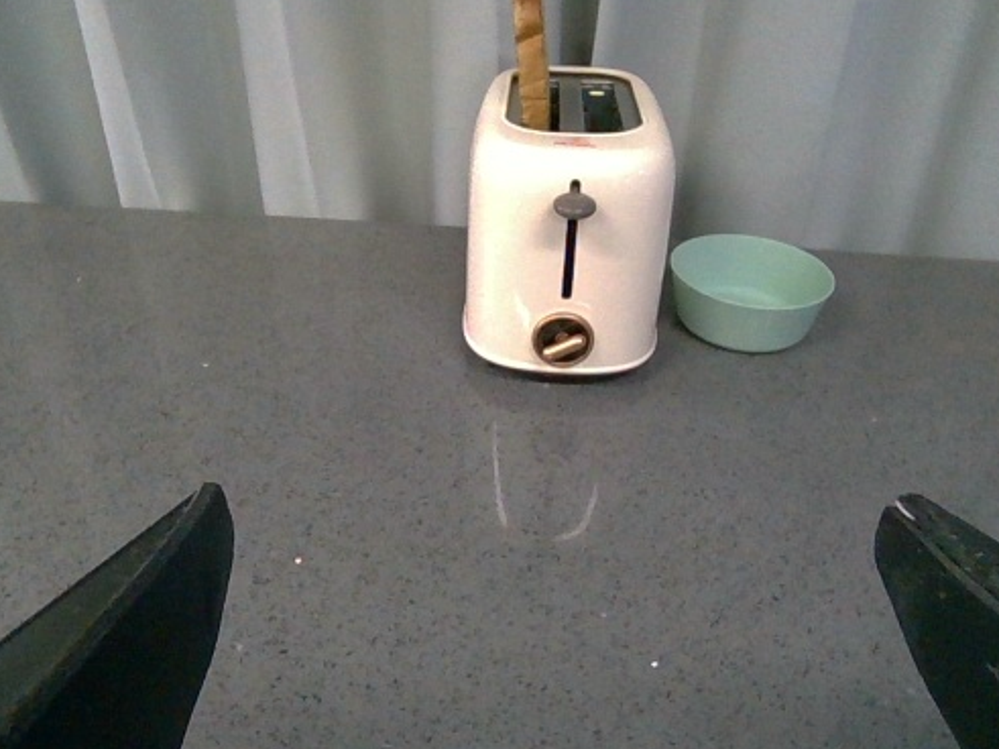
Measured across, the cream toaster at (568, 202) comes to 5 in.
